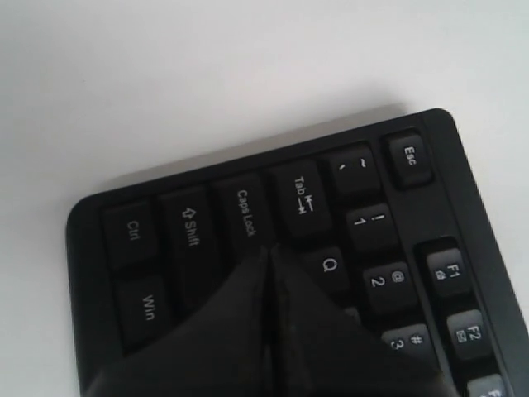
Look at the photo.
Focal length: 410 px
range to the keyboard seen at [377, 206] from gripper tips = 46 mm.
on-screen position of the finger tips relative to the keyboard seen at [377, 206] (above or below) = Below.
